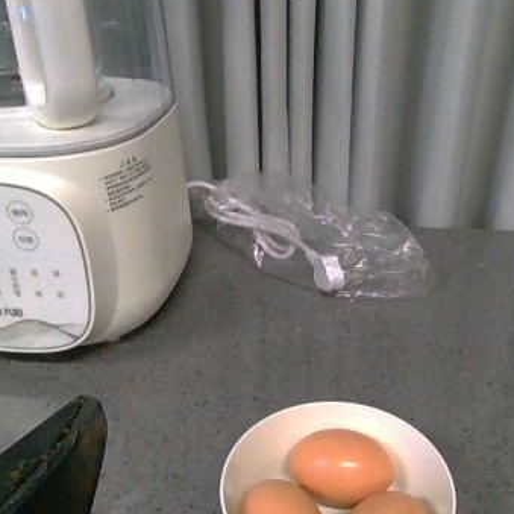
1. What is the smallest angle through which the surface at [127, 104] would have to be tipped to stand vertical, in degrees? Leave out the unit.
81
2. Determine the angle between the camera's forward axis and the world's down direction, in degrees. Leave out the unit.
62
